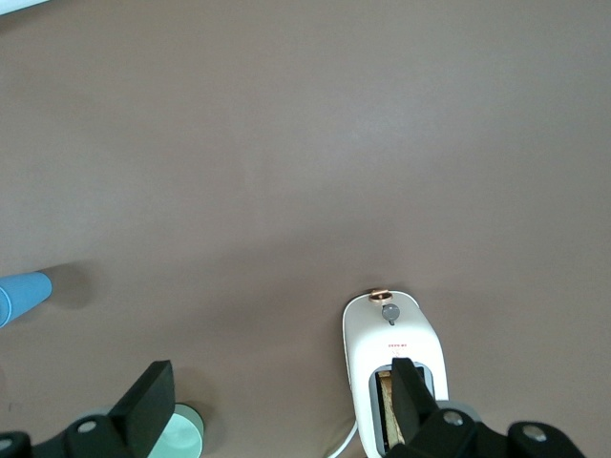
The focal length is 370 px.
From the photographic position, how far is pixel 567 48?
568 millimetres

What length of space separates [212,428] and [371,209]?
0.524 metres

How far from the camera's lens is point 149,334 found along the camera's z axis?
693mm

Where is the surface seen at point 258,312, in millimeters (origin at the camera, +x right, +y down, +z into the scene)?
(-90, 149, 671)

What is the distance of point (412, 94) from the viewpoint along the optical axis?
59.5 centimetres

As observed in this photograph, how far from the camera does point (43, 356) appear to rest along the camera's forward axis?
0.714m

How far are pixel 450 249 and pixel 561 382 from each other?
322 millimetres

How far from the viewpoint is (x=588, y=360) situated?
64.8cm

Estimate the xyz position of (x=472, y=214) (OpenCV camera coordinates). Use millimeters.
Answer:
(276, -27, 619)

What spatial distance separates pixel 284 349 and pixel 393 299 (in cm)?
22.7

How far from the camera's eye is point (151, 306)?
68.3cm

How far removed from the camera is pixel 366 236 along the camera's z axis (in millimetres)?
637

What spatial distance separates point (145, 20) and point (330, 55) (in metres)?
0.310

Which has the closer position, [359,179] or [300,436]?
[359,179]

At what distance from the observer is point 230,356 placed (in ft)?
2.261

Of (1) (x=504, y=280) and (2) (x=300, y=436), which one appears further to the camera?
(2) (x=300, y=436)

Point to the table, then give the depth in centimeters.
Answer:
(282, 396), 69.6 centimeters
